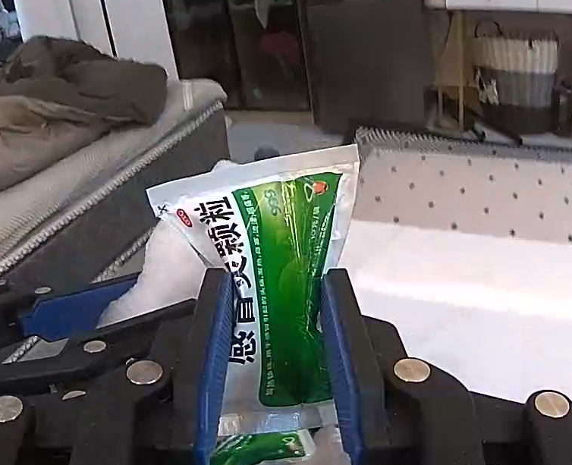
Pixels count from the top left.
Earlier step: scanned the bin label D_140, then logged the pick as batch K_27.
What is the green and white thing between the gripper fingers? A sachet with Chinese writing.
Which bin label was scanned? D_140
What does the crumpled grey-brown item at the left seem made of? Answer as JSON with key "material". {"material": "fabric"}
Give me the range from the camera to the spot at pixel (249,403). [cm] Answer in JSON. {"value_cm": 11.9}
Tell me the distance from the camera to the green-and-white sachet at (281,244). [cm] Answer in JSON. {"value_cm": 10.5}
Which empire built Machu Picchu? Machu Picchu was built by the Inca Empire.
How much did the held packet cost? Can't tell from the photo.
